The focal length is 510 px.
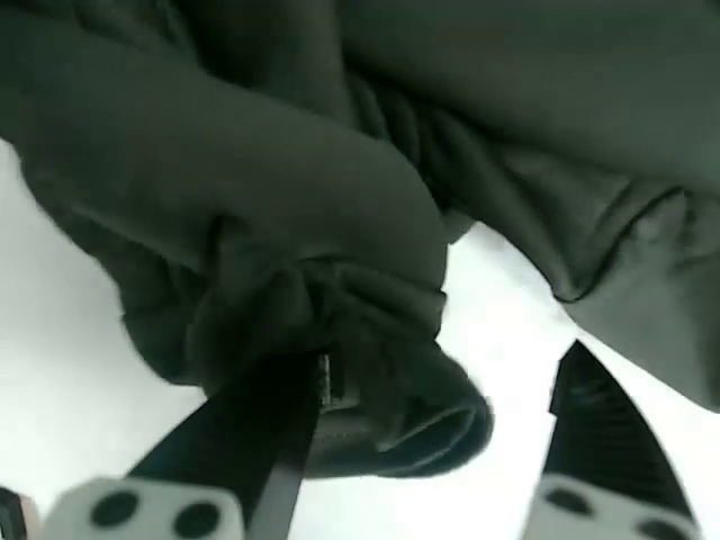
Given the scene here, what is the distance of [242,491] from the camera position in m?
0.08

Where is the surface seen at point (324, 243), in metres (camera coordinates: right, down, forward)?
(-0.012, -0.007, 0.128)

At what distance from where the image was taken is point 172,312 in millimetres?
140

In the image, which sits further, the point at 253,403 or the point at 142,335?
the point at 142,335

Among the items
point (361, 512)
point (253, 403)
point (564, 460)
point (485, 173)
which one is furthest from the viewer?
point (361, 512)

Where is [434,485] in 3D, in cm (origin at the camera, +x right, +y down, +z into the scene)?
(2.2, 7.5, 17.8)

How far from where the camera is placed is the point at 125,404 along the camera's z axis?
0.16 metres

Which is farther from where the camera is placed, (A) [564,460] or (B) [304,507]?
(B) [304,507]

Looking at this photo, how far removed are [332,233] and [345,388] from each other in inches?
1.53

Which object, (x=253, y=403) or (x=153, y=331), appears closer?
(x=253, y=403)

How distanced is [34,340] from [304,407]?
100 mm

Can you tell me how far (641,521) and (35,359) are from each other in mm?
166

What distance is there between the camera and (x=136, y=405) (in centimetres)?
16.4

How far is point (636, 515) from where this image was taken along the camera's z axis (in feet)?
0.23

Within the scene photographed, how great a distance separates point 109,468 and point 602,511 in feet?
0.54

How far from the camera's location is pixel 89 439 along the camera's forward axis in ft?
0.56

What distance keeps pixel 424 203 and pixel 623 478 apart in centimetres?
7.2

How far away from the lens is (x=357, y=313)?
0.13 m

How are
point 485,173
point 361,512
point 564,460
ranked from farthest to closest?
point 361,512
point 485,173
point 564,460

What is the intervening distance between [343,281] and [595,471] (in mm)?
72

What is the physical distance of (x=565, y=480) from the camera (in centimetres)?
7.7

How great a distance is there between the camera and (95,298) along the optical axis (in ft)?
0.48

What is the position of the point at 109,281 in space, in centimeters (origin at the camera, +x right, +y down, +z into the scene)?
(-7.4, 0.3, 14.5)
